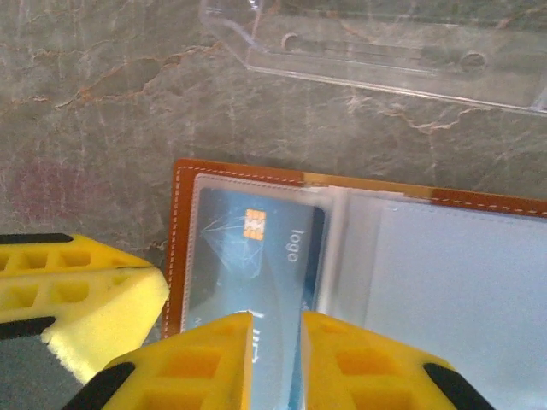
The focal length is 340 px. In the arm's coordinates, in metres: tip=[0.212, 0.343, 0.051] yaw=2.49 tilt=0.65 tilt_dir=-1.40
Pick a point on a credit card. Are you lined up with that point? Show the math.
Credit card: at (257, 248)
Where the gripper would land, going straight down: (316, 300)
Offset right in the image ≈ -0.024 m
Offset up in the image ≈ 0.017 m
Image right, in the arm's axes = (cos(yaw), sin(yaw)) = (cos(2.49), sin(2.49)) = (-0.795, 0.606)
Image up, in the arm's axes = (-sin(yaw), cos(yaw)) = (-0.606, -0.795)
Move = offset right * image right + offset up * image up = -0.024 * (-0.795, 0.606) + 0.017 * (-0.606, -0.795) = (0.009, -0.028) m
New position = tip + move = (0.212, 0.343) + (0.009, -0.028) = (0.221, 0.315) m
Distance to move = sqrt(0.009^2 + (-0.028)^2) = 0.029 m
Lined up (within 0.02 m)? 0.029 >= 0.02, so no
